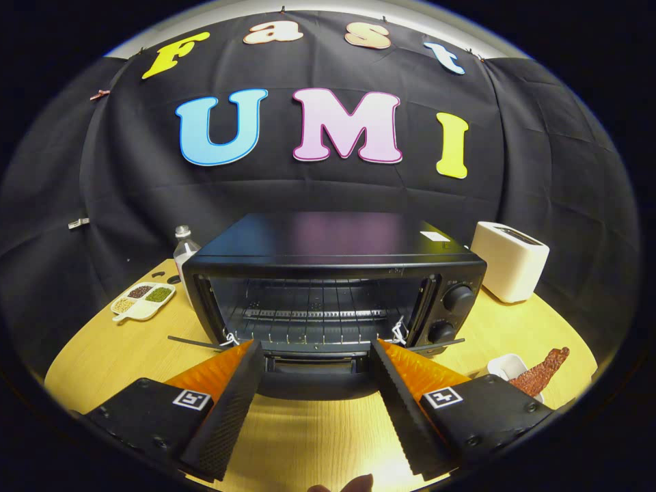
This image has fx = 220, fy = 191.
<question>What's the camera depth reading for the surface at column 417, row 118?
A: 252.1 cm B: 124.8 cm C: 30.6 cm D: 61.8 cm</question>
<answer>D</answer>
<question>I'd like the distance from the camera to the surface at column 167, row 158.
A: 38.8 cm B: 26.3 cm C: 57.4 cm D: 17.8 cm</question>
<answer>C</answer>
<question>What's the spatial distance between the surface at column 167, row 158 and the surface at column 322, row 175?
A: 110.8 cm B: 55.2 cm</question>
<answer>B</answer>
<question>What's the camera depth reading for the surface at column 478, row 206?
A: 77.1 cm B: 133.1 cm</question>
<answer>A</answer>
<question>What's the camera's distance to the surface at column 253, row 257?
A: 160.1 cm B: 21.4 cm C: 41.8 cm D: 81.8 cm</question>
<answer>B</answer>
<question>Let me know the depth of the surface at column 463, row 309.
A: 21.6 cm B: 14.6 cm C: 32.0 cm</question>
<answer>A</answer>
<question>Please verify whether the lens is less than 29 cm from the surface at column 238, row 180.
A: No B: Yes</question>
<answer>A</answer>
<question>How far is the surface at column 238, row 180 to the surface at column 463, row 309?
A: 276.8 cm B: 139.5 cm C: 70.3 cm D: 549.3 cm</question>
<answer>C</answer>
